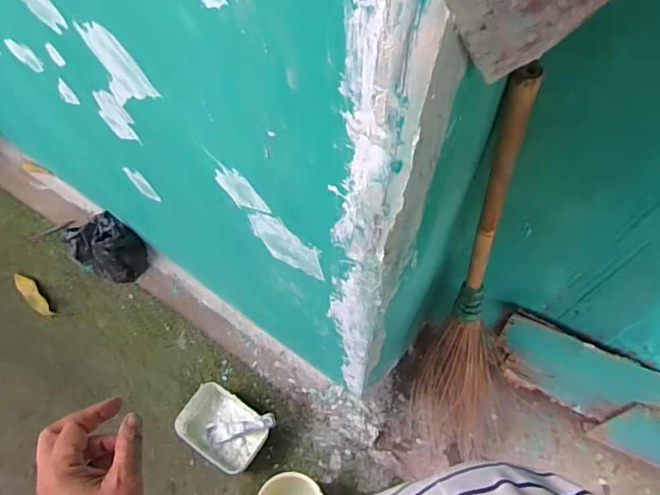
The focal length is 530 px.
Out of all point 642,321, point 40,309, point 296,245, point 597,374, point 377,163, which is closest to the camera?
point 377,163

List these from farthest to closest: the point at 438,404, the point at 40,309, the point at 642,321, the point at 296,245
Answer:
the point at 40,309, the point at 438,404, the point at 642,321, the point at 296,245

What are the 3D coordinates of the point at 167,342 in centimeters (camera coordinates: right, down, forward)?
(-44.9, 26.4, 147.7)

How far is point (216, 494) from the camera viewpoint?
1329mm

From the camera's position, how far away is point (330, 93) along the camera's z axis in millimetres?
409

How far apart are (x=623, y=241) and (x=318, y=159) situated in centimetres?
51.7

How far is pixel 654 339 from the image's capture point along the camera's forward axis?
92.7 cm

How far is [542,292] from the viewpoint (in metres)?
1.029

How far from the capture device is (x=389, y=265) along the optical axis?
618 millimetres

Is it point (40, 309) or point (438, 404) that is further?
point (40, 309)

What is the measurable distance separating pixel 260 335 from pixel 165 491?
45.2cm

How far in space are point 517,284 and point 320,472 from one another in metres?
0.676

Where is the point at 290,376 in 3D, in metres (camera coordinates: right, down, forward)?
(-0.104, 0.343, 1.421)

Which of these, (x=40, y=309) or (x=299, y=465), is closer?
(x=299, y=465)

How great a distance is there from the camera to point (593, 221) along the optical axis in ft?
2.522

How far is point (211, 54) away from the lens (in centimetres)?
49.3

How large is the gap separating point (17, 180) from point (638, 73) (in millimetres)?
1752

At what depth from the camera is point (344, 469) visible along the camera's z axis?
1332 mm

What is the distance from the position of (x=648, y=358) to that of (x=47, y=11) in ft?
3.618

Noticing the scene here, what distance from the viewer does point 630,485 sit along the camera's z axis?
133.8cm

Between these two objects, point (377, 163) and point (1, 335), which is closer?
point (377, 163)

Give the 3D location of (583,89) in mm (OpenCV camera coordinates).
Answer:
(285, -178, 600)

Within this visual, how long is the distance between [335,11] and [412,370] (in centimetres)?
122.9
